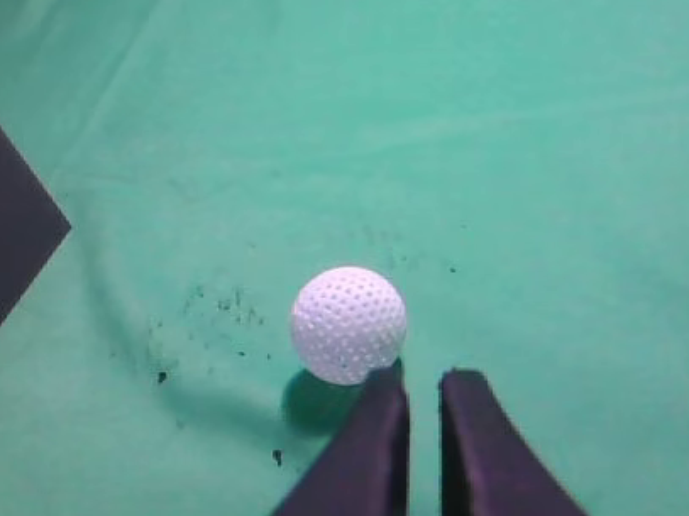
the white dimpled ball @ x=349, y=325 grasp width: 3.8 cm
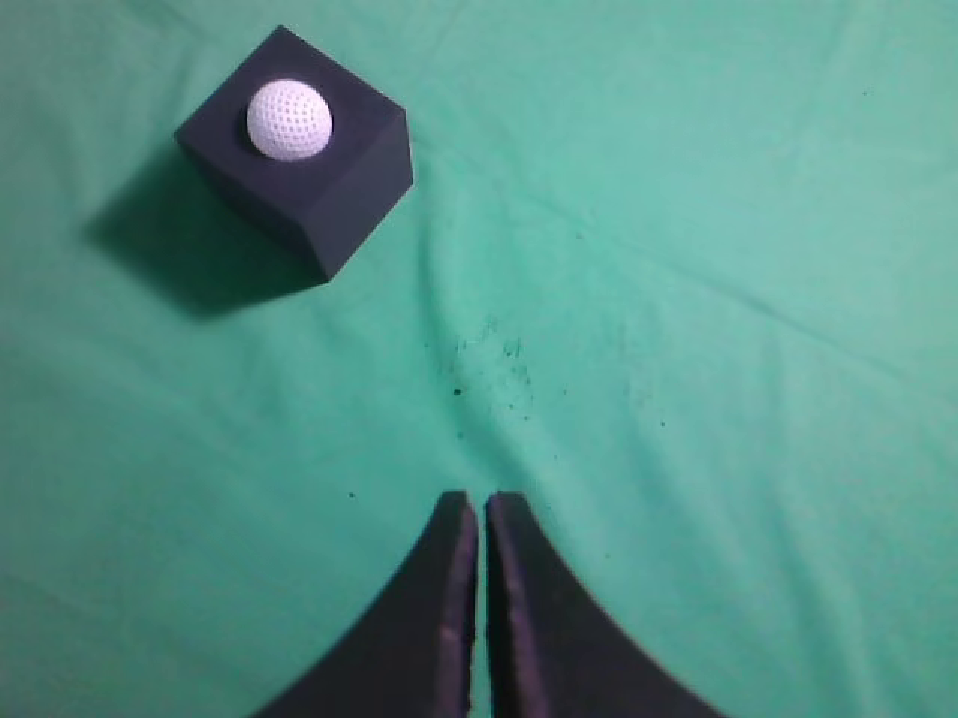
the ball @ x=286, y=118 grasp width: 3.9 cm
